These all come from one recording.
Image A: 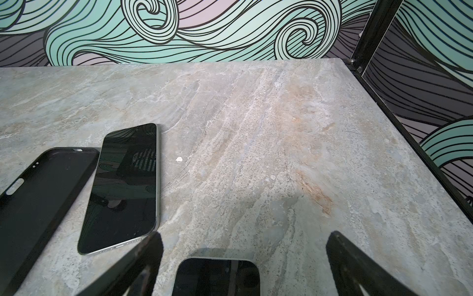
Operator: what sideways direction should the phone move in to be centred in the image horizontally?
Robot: right
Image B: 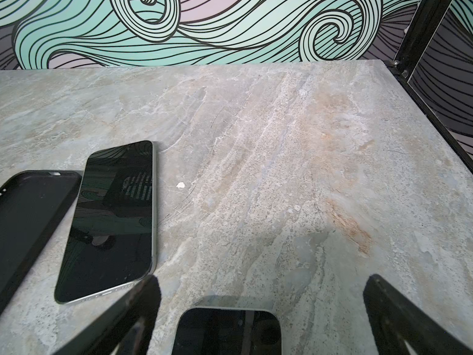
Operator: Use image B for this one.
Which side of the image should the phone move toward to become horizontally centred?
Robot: right
